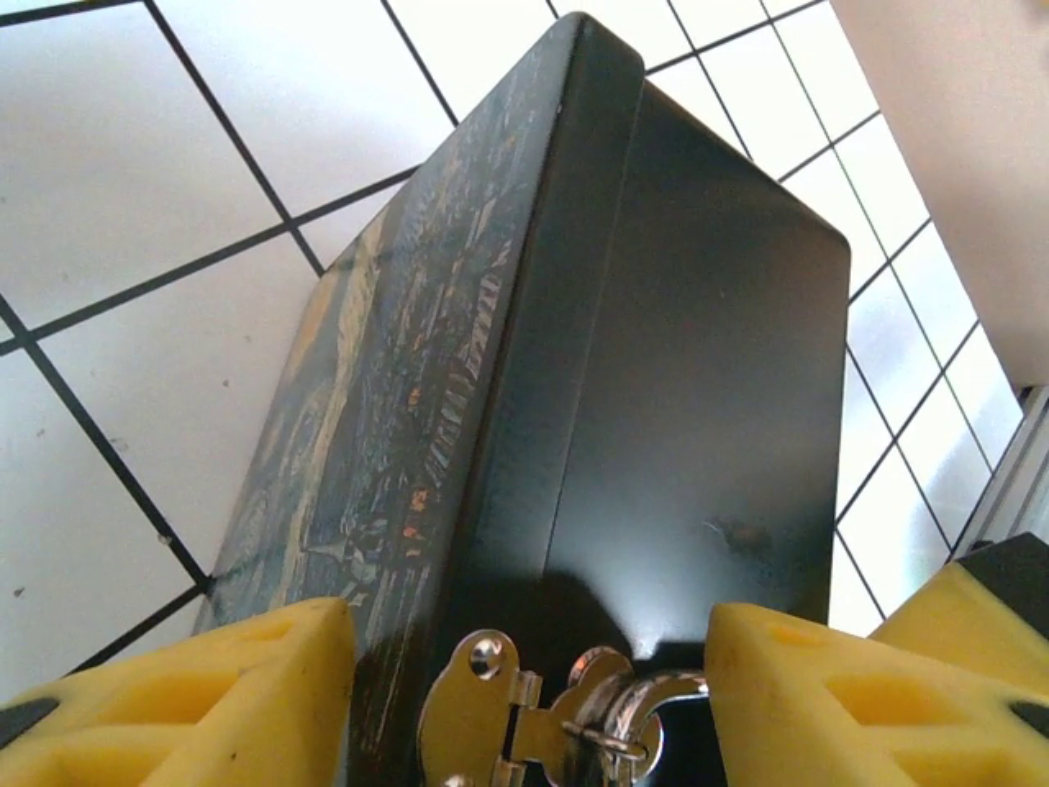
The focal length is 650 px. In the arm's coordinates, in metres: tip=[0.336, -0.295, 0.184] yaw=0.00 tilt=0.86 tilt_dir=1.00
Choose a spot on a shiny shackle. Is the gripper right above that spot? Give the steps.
Shiny shackle: at (643, 704)
Where the gripper would land: (531, 633)
Gap right in the image ≈ 0.014 m
Gap up in the image ≈ -0.010 m
Image right, in the arm's axes = (cos(yaw), sin(yaw)) = (cos(0.00), sin(0.00)) = (1.000, 0.000)
Image up, in the arm's axes = (-sin(yaw), cos(yaw)) = (0.000, 1.000)
Move = gap right * image right + gap up * image up = 0.014 * (1.000, 0.000) + (-0.010) * (0.000, 1.000) = (0.014, -0.010) m
Goal = tip + move = (0.336, -0.295) + (0.014, -0.010) = (0.350, -0.305) m
Length of the move = sqrt(0.014^2 + (-0.010)^2) = 0.017 m
Lined up (within 0.02 m)? 0.017 < 0.02, so yes
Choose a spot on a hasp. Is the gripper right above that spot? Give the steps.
Hasp: at (494, 722)
Where the gripper would land: (531, 633)
Gap right in the image ≈ -0.008 m
Gap up in the image ≈ -0.010 m
Image right, in the arm's axes = (cos(yaw), sin(yaw)) = (cos(0.00), sin(0.00)) = (1.000, 0.000)
Image up, in the arm's axes = (-sin(yaw), cos(yaw)) = (0.000, 1.000)
Move = gap right * image right + gap up * image up = -0.008 * (1.000, 0.000) + (-0.010) * (0.000, 1.000) = (-0.008, -0.010) m
Goal = tip + move = (0.336, -0.295) + (-0.008, -0.010) = (0.328, -0.305) m
Length of the move = sqrt((-0.008)^2 + (-0.010)^2) = 0.013 m
Lined up (within 0.02 m)? 0.013 < 0.02, so yes
